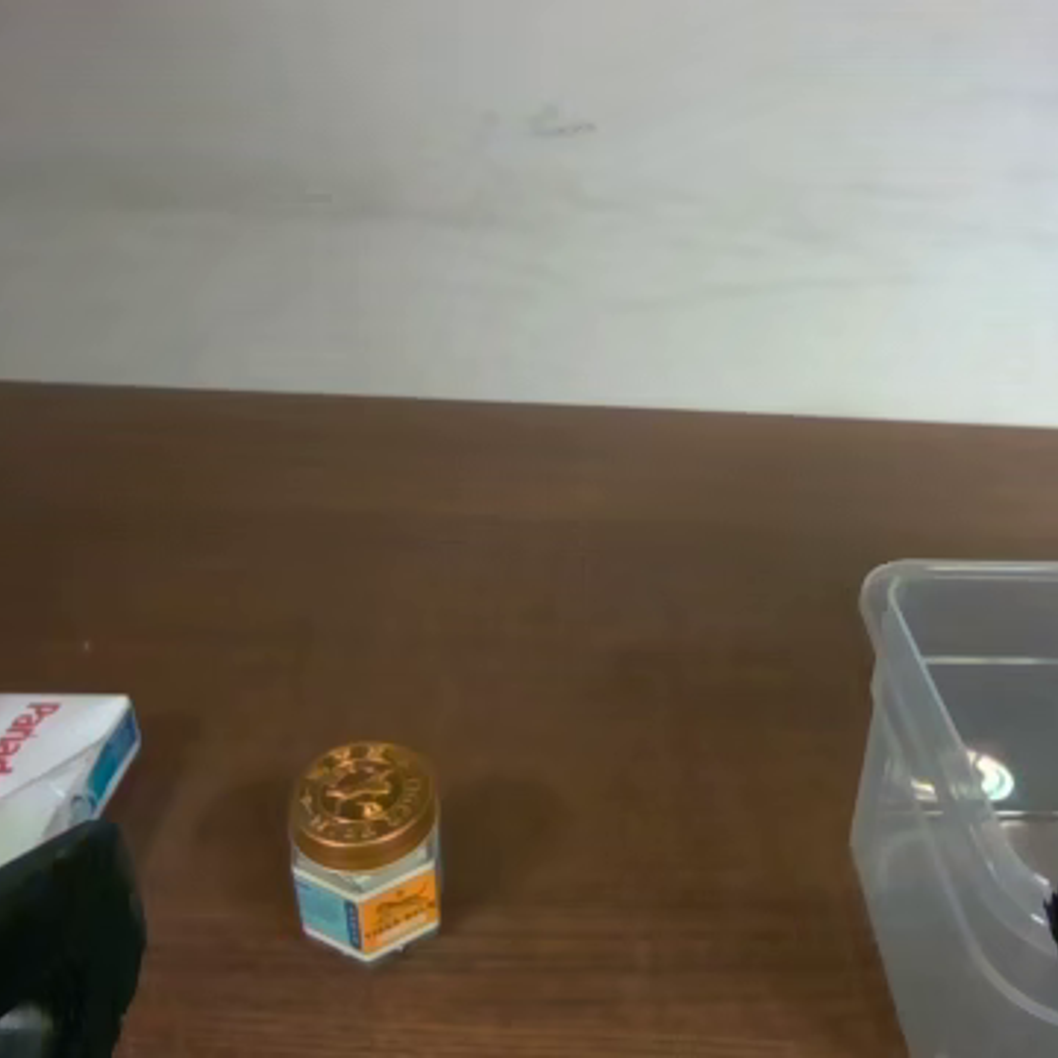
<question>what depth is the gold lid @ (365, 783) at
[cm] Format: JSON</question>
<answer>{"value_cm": 26.4}</answer>
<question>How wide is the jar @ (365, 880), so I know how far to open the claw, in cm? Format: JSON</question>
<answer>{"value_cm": 3.8}</answer>
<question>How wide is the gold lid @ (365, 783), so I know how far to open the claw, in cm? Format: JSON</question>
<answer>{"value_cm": 3.9}</answer>
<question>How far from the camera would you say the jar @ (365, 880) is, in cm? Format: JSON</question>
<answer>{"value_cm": 25.3}</answer>
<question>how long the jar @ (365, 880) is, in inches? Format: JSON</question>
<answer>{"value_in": 2.4}</answer>
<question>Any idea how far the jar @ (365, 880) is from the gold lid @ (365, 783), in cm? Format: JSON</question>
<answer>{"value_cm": 2.6}</answer>
